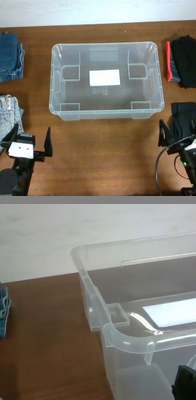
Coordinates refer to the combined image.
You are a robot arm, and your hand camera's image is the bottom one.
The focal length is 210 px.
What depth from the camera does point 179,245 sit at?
0.430m

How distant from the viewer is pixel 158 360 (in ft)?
0.617

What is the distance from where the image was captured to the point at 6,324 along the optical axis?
41.4cm

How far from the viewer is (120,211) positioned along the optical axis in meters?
0.586

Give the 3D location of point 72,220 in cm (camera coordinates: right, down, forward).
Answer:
(-6.9, -21.8, 55.9)

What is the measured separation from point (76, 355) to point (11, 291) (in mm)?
299

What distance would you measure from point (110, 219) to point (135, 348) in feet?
1.617

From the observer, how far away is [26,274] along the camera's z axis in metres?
0.594

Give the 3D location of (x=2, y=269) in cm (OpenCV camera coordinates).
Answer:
(-26.9, -9.2, 56.9)

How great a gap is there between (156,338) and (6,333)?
31.2cm

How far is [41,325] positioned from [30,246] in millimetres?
259

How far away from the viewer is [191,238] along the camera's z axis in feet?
1.405

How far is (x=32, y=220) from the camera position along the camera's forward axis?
0.532 metres

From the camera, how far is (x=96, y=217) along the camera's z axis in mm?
575

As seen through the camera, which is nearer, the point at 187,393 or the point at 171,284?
the point at 187,393

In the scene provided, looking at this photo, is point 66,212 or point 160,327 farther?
point 66,212

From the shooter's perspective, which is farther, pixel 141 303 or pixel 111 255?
pixel 141 303
